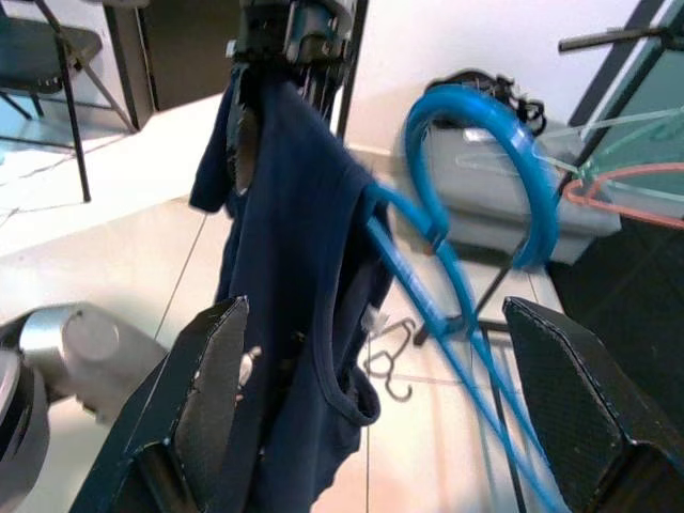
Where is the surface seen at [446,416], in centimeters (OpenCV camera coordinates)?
(24.0, 37.1, 100.8)

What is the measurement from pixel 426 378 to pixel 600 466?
1041mm

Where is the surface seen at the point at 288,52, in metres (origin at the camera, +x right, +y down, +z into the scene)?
(-0.030, -0.113, 0.247)

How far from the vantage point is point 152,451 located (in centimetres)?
6.5

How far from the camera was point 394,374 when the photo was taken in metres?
1.062

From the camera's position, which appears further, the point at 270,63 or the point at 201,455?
the point at 270,63

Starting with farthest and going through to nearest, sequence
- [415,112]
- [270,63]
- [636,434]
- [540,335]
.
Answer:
[270,63] → [415,112] → [540,335] → [636,434]

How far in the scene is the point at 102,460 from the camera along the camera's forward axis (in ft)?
0.218

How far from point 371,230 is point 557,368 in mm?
123

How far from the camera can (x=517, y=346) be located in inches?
4.14

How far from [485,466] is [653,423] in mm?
1013

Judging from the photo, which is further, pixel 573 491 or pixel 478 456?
pixel 478 456

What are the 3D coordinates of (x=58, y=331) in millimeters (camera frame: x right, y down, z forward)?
(-225, 61, 350)

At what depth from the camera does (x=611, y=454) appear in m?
0.069

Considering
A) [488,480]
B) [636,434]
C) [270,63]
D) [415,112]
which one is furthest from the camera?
[488,480]

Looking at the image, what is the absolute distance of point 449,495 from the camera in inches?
35.59

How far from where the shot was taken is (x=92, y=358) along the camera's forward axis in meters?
0.367

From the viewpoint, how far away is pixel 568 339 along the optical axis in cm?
8.5

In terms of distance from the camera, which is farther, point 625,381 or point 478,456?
point 478,456

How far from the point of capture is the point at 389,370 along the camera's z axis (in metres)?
1.065

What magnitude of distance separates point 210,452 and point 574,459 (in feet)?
0.213

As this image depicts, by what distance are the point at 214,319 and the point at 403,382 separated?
1.019m

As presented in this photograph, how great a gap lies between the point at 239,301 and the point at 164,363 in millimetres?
24
